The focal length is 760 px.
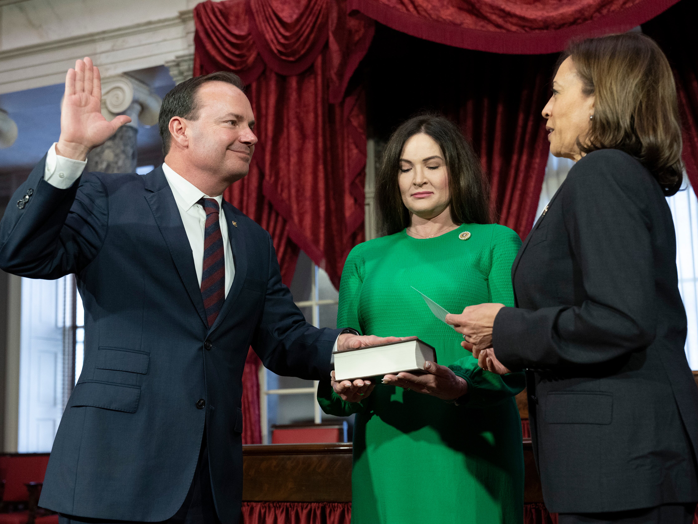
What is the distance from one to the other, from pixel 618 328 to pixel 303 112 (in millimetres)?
4533

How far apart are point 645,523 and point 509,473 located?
2.30ft

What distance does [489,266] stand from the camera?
84.5 inches

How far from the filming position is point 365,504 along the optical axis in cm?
205

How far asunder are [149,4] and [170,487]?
200 inches

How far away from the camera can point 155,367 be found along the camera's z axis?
1767 mm

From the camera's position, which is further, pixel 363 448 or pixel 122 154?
pixel 122 154

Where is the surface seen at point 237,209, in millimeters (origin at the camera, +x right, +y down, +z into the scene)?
(-324, -152, 2197)

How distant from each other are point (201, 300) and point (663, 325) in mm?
1043

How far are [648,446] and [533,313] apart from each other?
0.31 meters

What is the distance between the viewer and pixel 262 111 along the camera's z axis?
5.69m

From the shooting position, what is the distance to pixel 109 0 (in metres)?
6.04

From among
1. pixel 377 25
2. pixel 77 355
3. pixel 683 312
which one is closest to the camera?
pixel 683 312

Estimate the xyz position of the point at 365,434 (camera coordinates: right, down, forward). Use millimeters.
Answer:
(47, 480, 2116)

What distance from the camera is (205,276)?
191 centimetres

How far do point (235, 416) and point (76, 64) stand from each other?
916 mm

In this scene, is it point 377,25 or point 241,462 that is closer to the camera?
point 241,462

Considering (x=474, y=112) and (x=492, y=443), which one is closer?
(x=492, y=443)

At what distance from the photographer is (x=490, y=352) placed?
5.52ft

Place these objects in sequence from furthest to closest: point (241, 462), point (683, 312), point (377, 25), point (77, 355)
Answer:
point (77, 355) → point (377, 25) → point (241, 462) → point (683, 312)

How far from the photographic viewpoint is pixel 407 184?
7.45 ft

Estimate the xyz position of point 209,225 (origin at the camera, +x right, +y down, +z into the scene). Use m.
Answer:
(-0.37, -0.10, 2.00)

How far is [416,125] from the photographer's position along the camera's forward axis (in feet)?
7.62
